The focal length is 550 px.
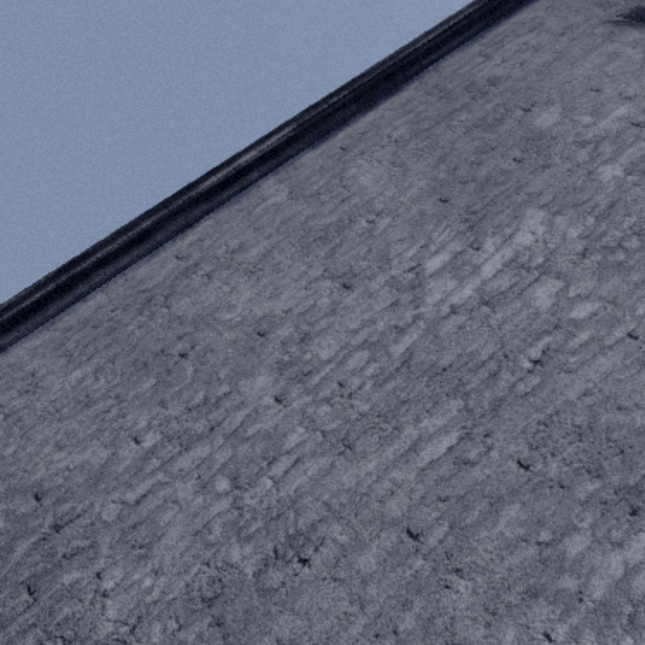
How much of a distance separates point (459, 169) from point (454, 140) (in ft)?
1.17

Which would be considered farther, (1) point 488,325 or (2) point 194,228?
(2) point 194,228

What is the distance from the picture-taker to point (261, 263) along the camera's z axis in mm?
4130

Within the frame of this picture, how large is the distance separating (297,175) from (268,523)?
108 inches

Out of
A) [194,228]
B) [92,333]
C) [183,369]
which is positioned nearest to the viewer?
[183,369]

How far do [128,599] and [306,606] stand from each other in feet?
3.16

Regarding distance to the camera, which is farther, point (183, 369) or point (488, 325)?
point (183, 369)

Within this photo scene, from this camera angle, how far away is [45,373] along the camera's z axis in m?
4.15

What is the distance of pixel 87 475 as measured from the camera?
3583mm

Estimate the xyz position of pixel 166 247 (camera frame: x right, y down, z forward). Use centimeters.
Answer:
(-123, -62, 453)

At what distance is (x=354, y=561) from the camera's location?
2.83 m

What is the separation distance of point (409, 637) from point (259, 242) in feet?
9.09

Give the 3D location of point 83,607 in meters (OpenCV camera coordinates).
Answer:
(-1.22, 1.46, 3.14)

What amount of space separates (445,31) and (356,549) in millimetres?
4388

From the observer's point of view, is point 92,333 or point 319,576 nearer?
point 319,576

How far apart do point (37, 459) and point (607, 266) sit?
12.4 feet

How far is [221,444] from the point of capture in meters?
3.41

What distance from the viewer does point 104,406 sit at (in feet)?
12.6

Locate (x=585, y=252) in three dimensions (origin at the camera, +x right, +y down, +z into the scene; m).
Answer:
(1.68, -0.45, 3.35)

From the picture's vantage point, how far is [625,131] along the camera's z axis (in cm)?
378

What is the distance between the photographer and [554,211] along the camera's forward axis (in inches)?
141

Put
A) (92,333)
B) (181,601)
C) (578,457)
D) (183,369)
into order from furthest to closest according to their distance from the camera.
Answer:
(92,333) → (183,369) → (181,601) → (578,457)

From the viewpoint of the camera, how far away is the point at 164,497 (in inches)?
131
